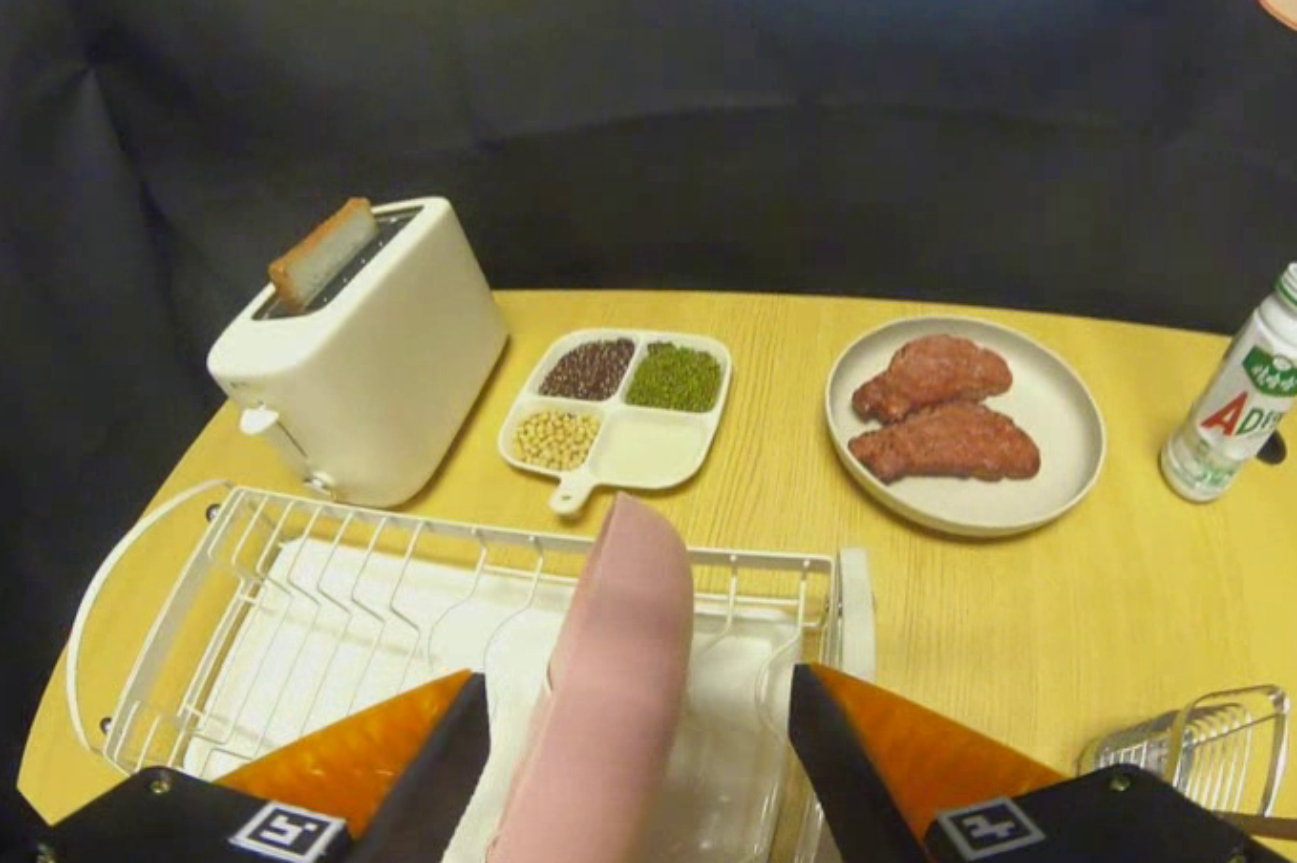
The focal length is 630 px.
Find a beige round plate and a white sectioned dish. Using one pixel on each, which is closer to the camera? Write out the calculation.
Beige round plate: pixel (1059, 447), depth ≈ 36.2 cm
White sectioned dish: pixel (617, 411), depth ≈ 44.0 cm
Compare the depths: 36.2 < 44.0
Closer: beige round plate
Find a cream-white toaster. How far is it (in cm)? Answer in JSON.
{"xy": [365, 363], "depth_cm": 35.8}
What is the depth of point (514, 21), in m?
0.404
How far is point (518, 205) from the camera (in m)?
0.554
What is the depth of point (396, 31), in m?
0.414
